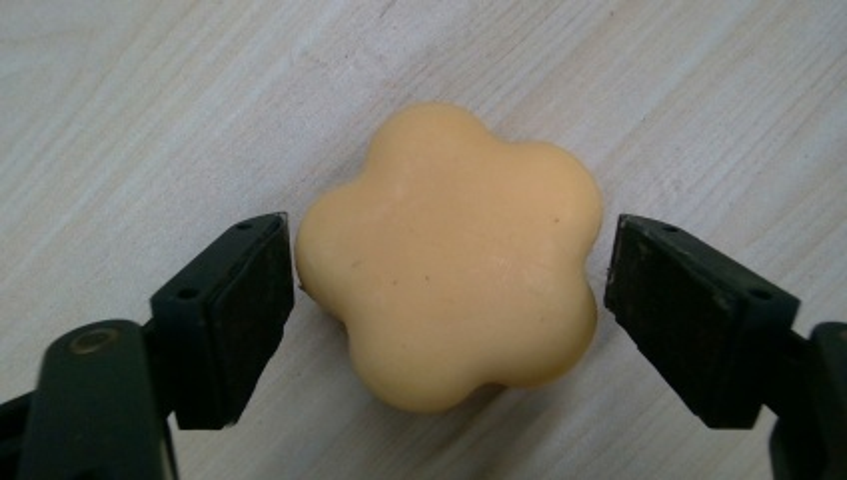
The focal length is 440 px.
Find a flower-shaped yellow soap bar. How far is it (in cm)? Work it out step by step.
Position in the image: (442, 249)
Edges: (362, 377), (561, 150)
Span in the image = sqrt((561 - 362)**2 + (377 - 150)**2) = 302 px
Physical span ~ 6.1 cm
Depth = focal length * physical span / span in the image = 440 * 6.1 / 302 = 8.9 cm
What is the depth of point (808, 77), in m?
0.121
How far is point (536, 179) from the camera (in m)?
0.087
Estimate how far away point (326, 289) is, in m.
0.085
